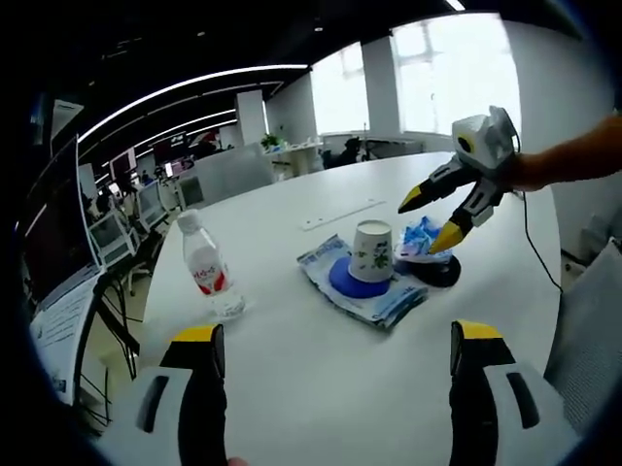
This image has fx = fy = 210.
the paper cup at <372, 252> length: 10 centimeters
